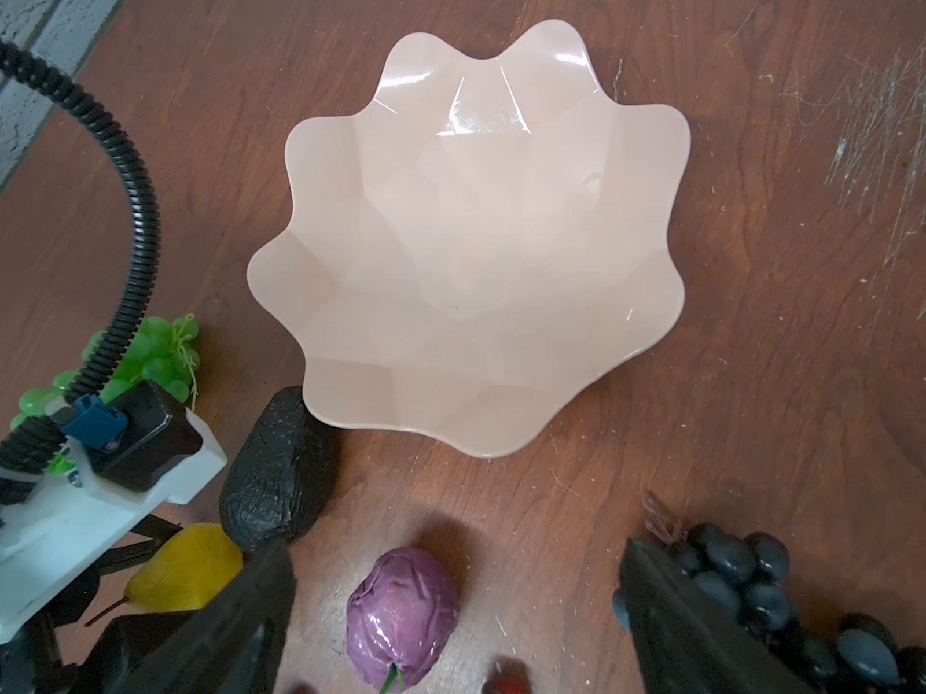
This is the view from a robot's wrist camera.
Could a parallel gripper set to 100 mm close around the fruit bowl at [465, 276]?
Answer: no
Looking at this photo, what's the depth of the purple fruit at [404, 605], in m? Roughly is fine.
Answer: Depth: 0.19 m.
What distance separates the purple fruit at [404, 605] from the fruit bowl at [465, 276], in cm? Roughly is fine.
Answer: Around 19 cm.
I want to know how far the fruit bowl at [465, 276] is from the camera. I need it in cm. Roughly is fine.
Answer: The depth is 27 cm.
